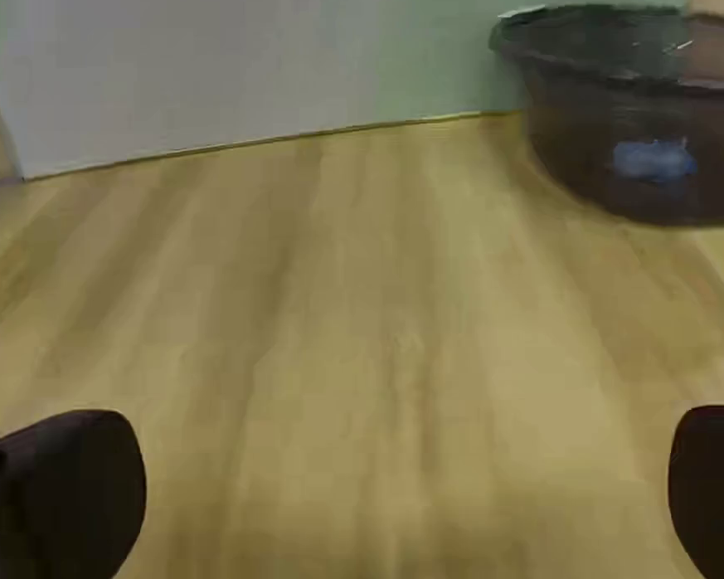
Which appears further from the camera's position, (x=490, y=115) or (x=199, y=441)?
(x=490, y=115)

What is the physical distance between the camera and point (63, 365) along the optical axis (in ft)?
1.180

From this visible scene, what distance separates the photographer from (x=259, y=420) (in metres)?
0.292

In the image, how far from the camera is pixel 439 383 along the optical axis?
290mm

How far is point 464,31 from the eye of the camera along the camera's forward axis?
0.540m

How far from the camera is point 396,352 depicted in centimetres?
32.0

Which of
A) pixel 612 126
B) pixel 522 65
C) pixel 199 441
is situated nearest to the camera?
pixel 199 441

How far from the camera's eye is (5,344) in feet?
1.271

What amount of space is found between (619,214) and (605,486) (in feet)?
0.872

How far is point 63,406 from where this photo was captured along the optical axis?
322 mm

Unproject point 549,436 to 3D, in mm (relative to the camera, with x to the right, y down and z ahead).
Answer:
(102, 87, 247)

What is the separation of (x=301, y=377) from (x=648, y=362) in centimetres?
22.8

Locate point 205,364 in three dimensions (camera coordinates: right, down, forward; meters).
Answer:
(-0.115, 0.058, 0.338)

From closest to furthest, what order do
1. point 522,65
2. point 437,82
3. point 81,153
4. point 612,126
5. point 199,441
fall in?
1. point 199,441
2. point 612,126
3. point 522,65
4. point 437,82
5. point 81,153

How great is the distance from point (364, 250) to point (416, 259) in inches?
1.96

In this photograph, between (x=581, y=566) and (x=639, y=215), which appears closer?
(x=581, y=566)

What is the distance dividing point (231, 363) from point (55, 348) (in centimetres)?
18.7

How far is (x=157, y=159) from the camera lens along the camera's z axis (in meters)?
0.671

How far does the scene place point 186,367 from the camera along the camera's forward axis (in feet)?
1.108

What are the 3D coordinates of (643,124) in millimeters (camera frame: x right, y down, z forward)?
(215, -119, 300)

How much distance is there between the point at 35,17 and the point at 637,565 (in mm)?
908

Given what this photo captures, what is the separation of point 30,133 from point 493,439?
0.835 m

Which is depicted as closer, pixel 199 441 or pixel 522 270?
pixel 199 441
